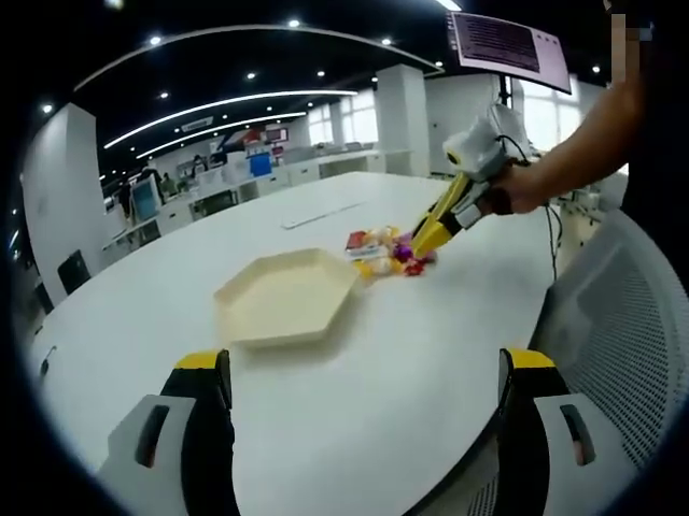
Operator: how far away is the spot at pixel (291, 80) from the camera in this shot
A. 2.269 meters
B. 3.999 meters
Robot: B
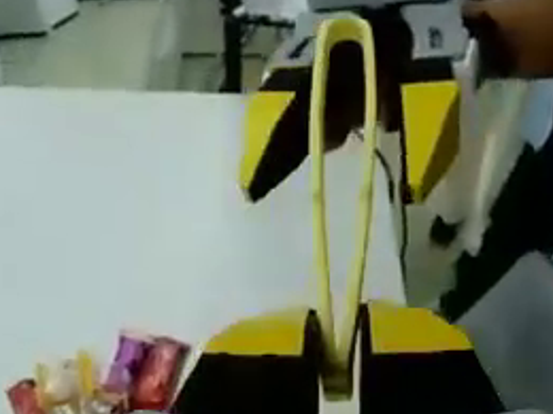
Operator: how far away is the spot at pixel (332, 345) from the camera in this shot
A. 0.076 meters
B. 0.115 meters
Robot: B
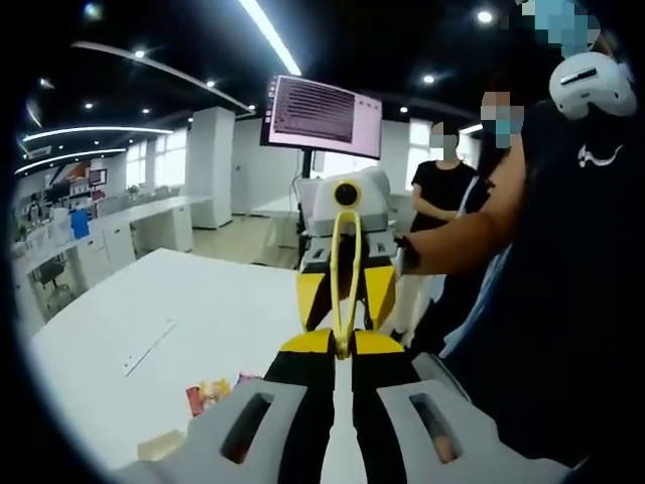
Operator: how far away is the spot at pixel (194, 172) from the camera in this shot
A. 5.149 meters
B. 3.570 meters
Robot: B
